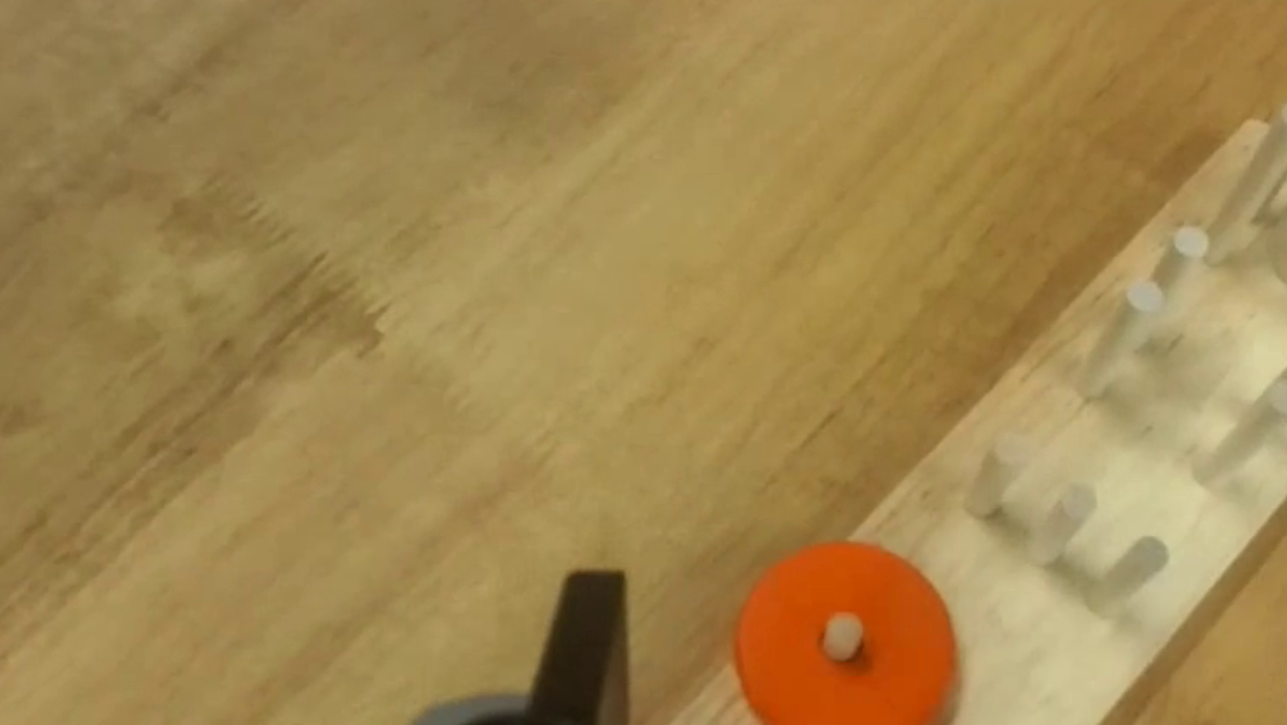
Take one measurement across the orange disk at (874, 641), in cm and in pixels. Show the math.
True span: about 3.7 cm
Edges: (739, 680), (949, 620)
Span in the image = sqrt((949 - 739)^2 + (680 - 620)^2) = 218 px
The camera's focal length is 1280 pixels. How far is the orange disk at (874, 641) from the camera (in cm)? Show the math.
Depth = focal length * true span / span in the image = 1280 * 3.7 / 218 = 21.7 cm
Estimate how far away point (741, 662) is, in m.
0.213
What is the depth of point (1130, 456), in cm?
23.9
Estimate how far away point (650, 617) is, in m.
0.241
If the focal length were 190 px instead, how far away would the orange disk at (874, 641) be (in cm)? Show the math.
Depth = focal length * true span / span in the image = 190 * 3.7 / 218 = 3.2 cm
